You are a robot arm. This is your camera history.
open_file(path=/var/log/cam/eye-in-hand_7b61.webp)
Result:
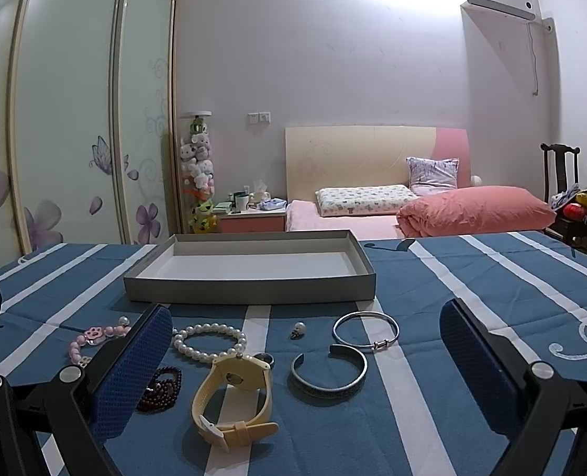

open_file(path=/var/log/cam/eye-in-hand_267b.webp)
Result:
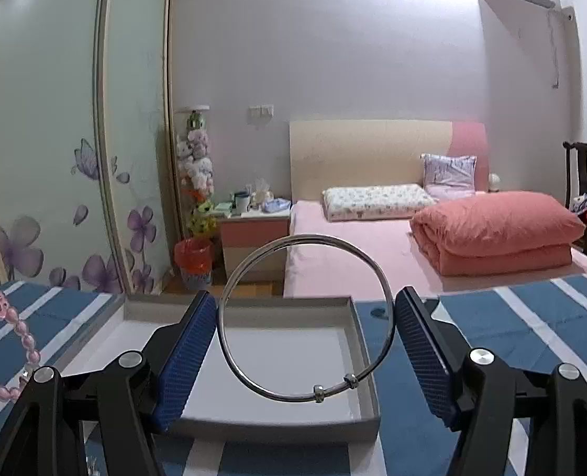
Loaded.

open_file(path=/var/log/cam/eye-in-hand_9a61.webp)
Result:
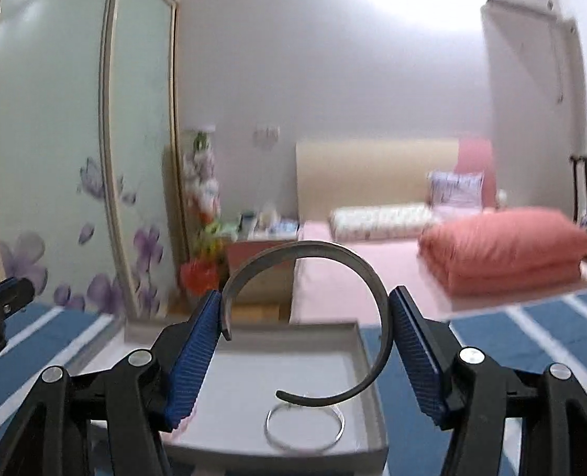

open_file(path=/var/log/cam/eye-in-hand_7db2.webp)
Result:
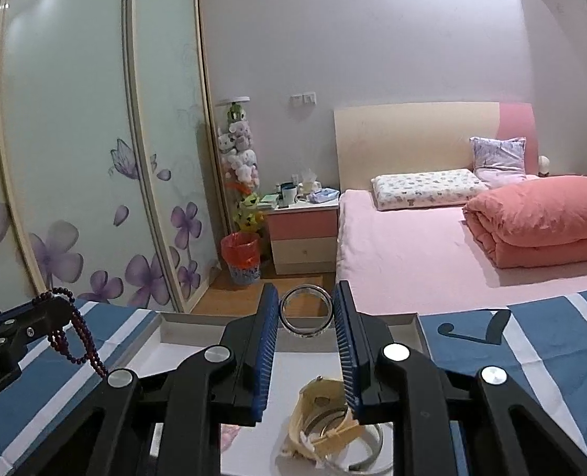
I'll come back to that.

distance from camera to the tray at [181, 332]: 0.4m
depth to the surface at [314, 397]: 0.3m
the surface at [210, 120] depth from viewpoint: 2.1m
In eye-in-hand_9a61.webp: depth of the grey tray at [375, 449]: 0.2m
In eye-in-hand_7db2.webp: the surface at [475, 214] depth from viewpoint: 1.3m
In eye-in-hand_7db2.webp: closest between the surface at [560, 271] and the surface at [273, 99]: the surface at [560, 271]
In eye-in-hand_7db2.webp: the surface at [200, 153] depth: 2.1m
